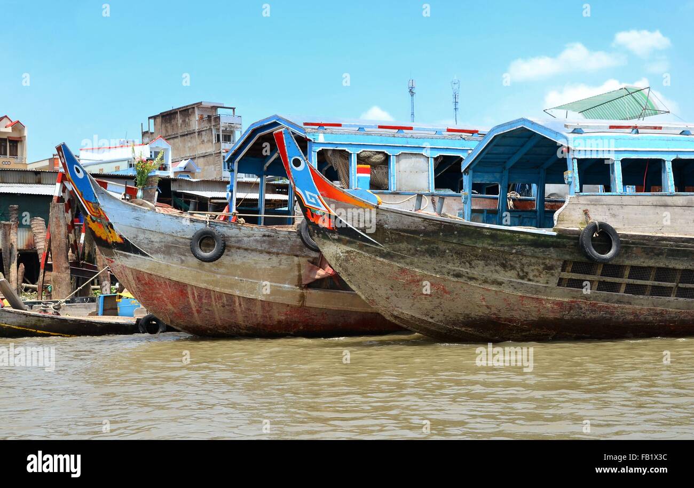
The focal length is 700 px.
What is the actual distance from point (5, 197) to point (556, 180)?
18008mm

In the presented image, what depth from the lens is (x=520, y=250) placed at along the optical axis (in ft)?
27.6

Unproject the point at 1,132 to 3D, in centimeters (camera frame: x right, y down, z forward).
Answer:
(-1601, -519, 3250)

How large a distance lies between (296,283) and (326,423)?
201 inches

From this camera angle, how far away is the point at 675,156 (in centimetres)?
920

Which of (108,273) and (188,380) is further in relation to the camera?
(108,273)

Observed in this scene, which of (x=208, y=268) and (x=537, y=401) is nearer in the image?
(x=537, y=401)

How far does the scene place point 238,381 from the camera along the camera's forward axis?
703cm

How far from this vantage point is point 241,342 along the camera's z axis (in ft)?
33.3

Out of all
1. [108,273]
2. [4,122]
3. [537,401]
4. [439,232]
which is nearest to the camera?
[537,401]

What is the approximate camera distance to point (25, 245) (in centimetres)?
2211

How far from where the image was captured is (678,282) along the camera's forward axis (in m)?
8.66

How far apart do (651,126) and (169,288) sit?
7.28 meters

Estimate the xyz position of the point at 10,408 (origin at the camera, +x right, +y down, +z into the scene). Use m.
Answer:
(-2.92, 1.43, 6.09)

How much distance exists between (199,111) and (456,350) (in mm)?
35925

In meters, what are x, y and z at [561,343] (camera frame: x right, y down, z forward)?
(2.64, 1.23, 8.63)

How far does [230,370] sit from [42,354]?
11.4 feet

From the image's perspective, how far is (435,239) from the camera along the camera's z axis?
8.46m

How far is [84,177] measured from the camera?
34.4ft

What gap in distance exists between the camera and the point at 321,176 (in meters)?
8.81

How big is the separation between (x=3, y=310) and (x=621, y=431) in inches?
394
